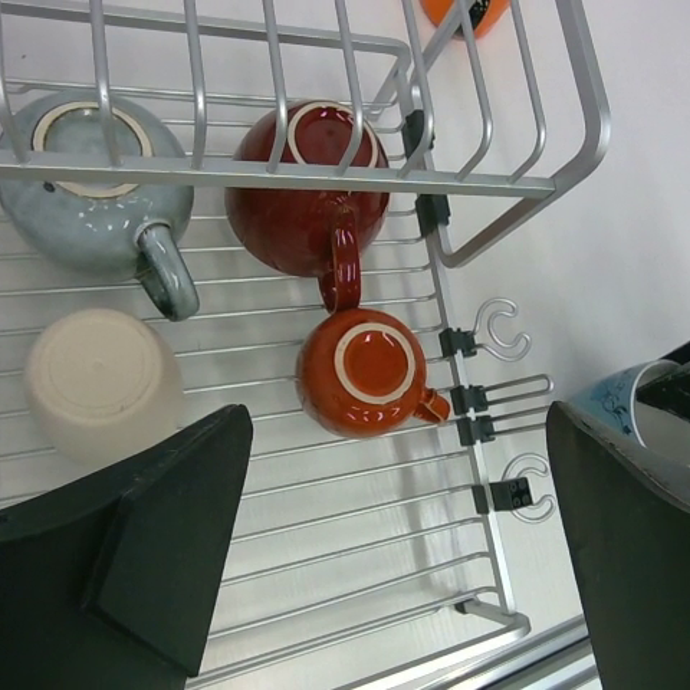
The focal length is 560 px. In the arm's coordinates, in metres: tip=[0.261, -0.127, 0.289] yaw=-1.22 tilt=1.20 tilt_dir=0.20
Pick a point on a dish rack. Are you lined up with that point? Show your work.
Dish rack: pixel (367, 542)
Going straight down, the gripper lands at: (257, 480)
Gap right in the picture ≈ 0.083 m
Gap up in the picture ≈ -0.042 m
Picture right, in the arm's axes = (cos(yaw), sin(yaw)) = (cos(-1.22), sin(-1.22)) = (0.344, -0.939)
Picture up, in the arm's axes = (-sin(yaw), cos(yaw)) = (0.939, 0.344)
Move = gap right × picture right + gap up × picture up = 0.083 × (0.344, -0.939) + (-0.042) × (0.939, 0.344) = (-0.011, -0.092) m
Target = tip + move = (0.261, -0.127) + (-0.011, -0.092) = (0.250, -0.219) m
Length of the move = √((-0.011)² + (-0.092)²) = 0.093 m
Lined up (within 0.02 m)? 0.093 ≥ 0.02, so no
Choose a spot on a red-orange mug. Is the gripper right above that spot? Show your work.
Red-orange mug: pixel (361, 367)
Going straight down, the gripper lands at: (257, 480)
Gap right in the picture ≈ 0.042 m
Gap up in the picture ≈ 0.060 m
Picture right, in the arm's axes = (cos(yaw), sin(yaw)) = (cos(-1.22), sin(-1.22)) = (0.344, -0.939)
Picture up, in the arm's axes = (-sin(yaw), cos(yaw)) = (0.939, 0.344)
Move = gap right × picture right + gap up × picture up = 0.042 × (0.344, -0.939) + 0.060 × (0.939, 0.344) = (0.071, -0.019) m
Target = tip + move = (0.261, -0.127) + (0.071, -0.019) = (0.332, -0.146) m
Length of the move = √(0.071² + (-0.019)²) = 0.073 m
Lined up (within 0.02 m)? 0.073 ≥ 0.02, so no
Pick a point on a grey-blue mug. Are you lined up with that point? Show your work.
Grey-blue mug: pixel (105, 230)
Going straight down, the gripper lands at: (257, 480)
Gap right in the picture ≈ -0.100 m
Gap up in the picture ≈ 0.111 m
Picture right, in the arm's axes = (cos(yaw), sin(yaw)) = (cos(-1.22), sin(-1.22)) = (0.344, -0.939)
Picture up, in the arm's axes = (-sin(yaw), cos(yaw)) = (0.939, 0.344)
Move = gap right × picture right + gap up × picture up = -0.100 × (0.344, -0.939) + 0.111 × (0.939, 0.344) = (0.070, 0.132) m
Target = tip + move = (0.261, -0.127) + (0.070, 0.132) = (0.331, 0.005) m
Length of the move = √(0.070² + 0.132²) = 0.149 m
Lined up (within 0.02 m)? 0.149 ≥ 0.02, so no
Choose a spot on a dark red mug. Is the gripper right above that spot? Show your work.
Dark red mug: pixel (309, 233)
Going straight down, the gripper lands at: (257, 480)
Gap right in the picture ≈ 0.008 m
Gap up in the picture ≈ 0.142 m
Picture right, in the arm's axes = (cos(yaw), sin(yaw)) = (cos(-1.22), sin(-1.22)) = (0.344, -0.939)
Picture up, in the arm's axes = (-sin(yaw), cos(yaw)) = (0.939, 0.344)
Move = gap right × picture right + gap up × picture up = 0.008 × (0.344, -0.939) + 0.142 × (0.939, 0.344) = (0.136, 0.041) m
Target = tip + move = (0.261, -0.127) + (0.136, 0.041) = (0.397, -0.086) m
Length of the move = √(0.136² + 0.041²) = 0.142 m
Lined up (within 0.02 m)? 0.142 ≥ 0.02, so no
